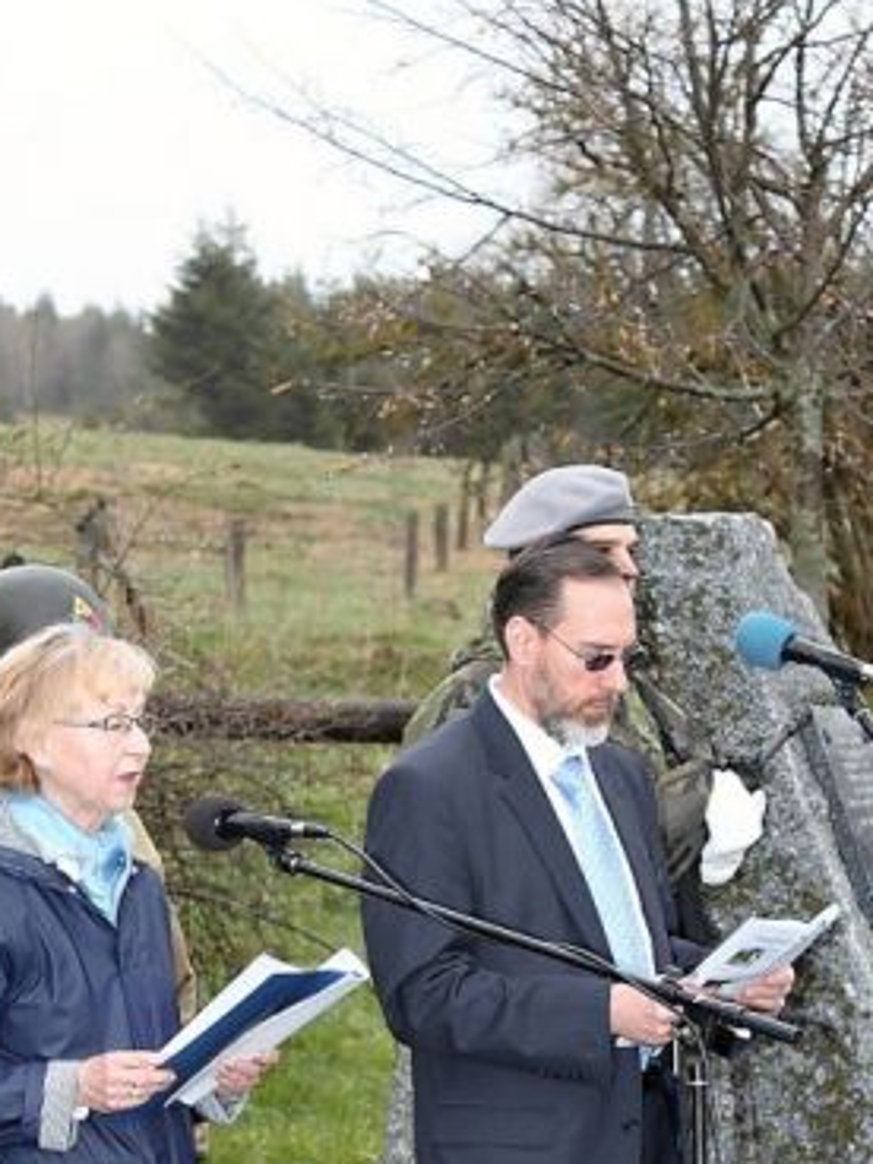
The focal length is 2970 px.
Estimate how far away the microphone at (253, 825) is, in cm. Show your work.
Edge pixels: (182, 827), (328, 828)
Physical size across the view ≈ 19.0 cm
Size in pixels = √((328 − 182)² + (828 − 827)²) = 146 px
Depth = focal length × physical size / size in pixels = 2970 × 19.0 / 146 = 386.5 cm
